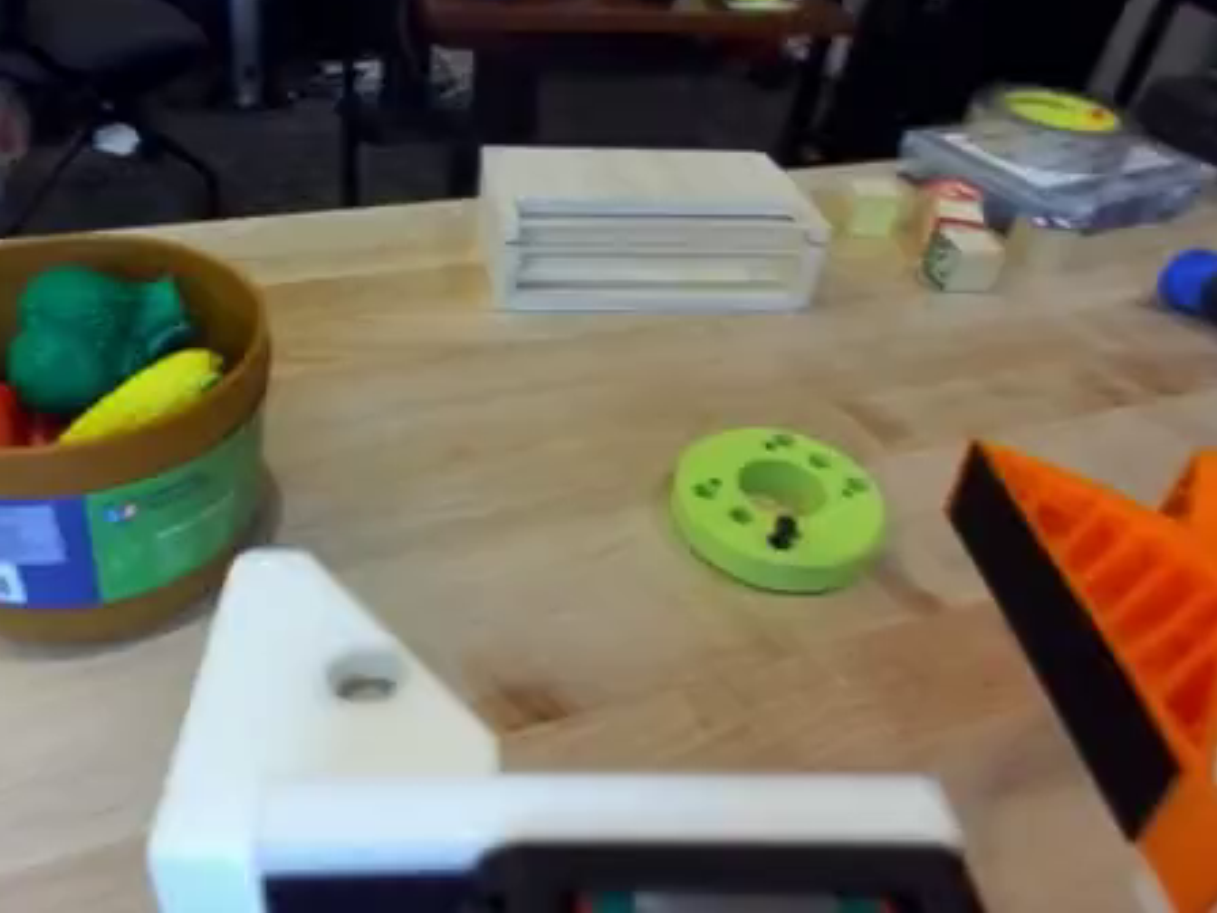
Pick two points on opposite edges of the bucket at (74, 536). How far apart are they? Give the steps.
Physical size ≈ 15.3 cm
Edges: (46, 240), (46, 639)
Size in the image = 639 - 240 = 399 px
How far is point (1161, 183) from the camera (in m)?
0.699
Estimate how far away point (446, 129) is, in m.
3.114
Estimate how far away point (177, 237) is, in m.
0.597
